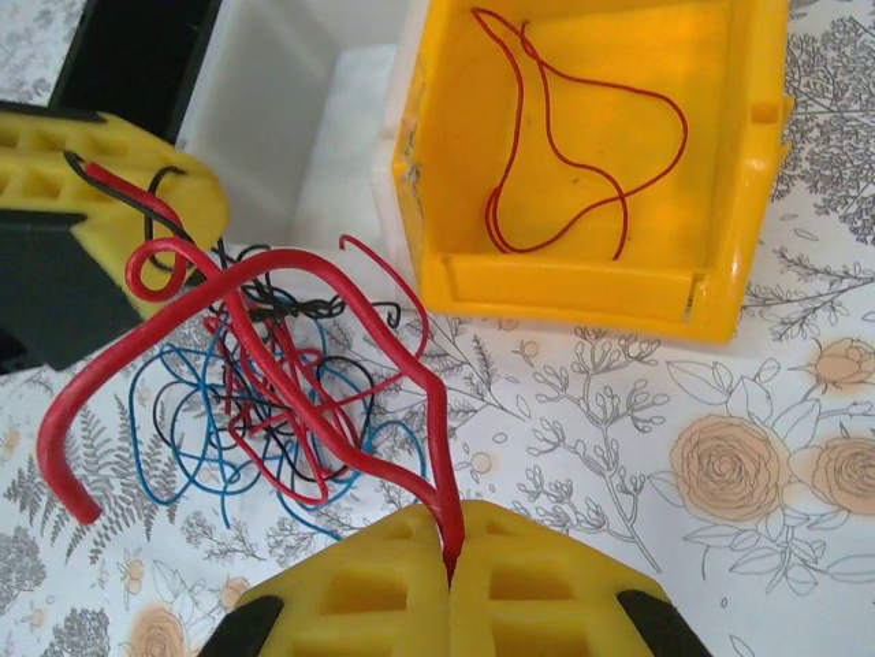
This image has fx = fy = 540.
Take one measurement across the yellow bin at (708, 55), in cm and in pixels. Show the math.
Physical size ~ 12.1 cm
Edge pixels: (393, 171), (777, 171)
Size in pixels = 777 - 393 = 384 px
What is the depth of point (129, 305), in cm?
14.2
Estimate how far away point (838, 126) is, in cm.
21.4
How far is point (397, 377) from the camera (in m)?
0.256
